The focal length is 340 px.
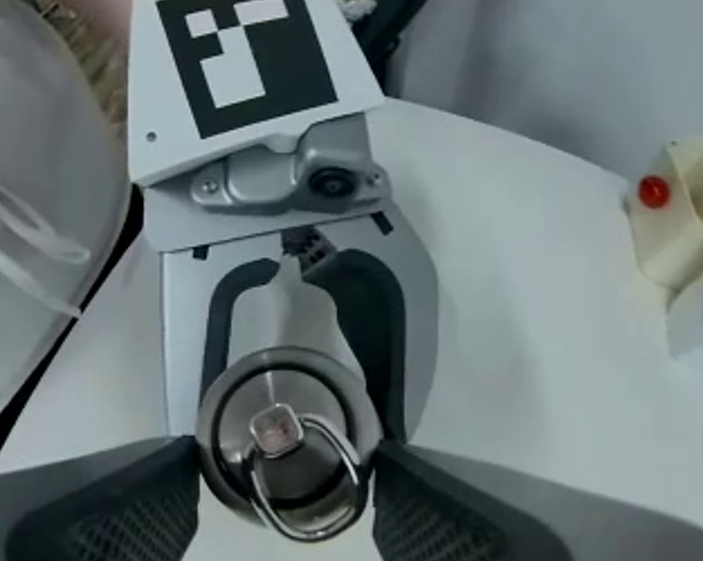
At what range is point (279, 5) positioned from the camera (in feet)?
0.311

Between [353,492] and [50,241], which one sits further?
[50,241]

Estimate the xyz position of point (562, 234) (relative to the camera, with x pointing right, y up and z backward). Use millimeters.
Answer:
(203, 43, -308)

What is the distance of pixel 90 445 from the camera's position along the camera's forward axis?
189 millimetres

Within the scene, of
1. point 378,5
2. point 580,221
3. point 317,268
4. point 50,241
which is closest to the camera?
point 317,268

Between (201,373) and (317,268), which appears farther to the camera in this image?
(317,268)

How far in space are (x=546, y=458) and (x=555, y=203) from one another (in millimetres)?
240

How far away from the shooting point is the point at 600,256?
0.299 m

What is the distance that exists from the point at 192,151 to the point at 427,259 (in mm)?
106

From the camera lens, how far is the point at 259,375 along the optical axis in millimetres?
96

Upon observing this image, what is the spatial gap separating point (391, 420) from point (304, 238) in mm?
89

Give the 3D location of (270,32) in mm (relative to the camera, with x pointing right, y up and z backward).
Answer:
(-24, 83, -95)

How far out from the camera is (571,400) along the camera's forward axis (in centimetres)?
23.6

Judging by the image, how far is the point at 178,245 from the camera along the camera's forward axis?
0.391ft

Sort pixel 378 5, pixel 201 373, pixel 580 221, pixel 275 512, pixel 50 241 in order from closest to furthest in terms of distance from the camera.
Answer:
pixel 275 512 → pixel 201 373 → pixel 50 241 → pixel 580 221 → pixel 378 5

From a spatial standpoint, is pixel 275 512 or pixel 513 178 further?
pixel 513 178

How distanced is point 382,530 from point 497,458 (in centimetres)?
16.7

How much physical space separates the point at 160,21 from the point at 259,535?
10.46 inches

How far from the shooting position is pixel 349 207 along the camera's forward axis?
0.137 metres

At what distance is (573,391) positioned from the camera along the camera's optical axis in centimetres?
23.9

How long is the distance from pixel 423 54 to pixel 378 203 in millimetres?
1101

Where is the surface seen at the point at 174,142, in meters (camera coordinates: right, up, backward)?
(-0.053, 0.043, -0.091)

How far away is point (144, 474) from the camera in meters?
0.062
